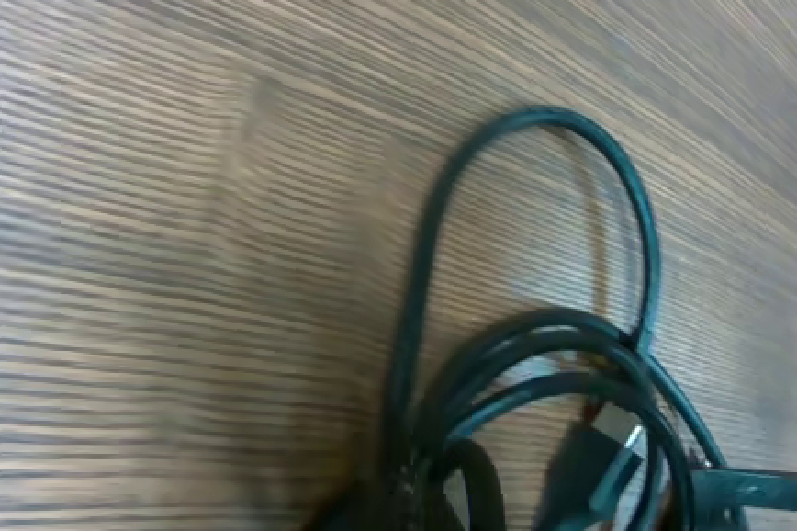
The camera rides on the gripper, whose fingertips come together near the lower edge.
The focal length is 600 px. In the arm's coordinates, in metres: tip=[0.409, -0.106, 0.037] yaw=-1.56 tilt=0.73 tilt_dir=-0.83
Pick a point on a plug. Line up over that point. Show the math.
Plug: pixel (599, 460)
Spot straight below the gripper: (288, 444)
Gap right in the picture: about 0.103 m
Gap up in the picture: about -0.017 m
Picture right, in the arm's axes = (cos(yaw), sin(yaw)) = (cos(-1.56), sin(-1.56)) = (0.011, -1.000)
Picture up, in the arm's axes = (-sin(yaw), cos(yaw)) = (1.000, 0.011)
Move = gap right * picture right + gap up * picture up = 0.103 * (0.011, -1.000) + (-0.017) * (1.000, 0.011) = (-0.016, -0.103) m
Goal = tip + move = (0.409, -0.106) + (-0.016, -0.103) = (0.393, -0.209) m
Length of the move = sqrt((-0.016)^2 + (-0.103)^2) = 0.104 m
Lined up before moving (within 0.02 m)? 0.104 >= 0.02, so no
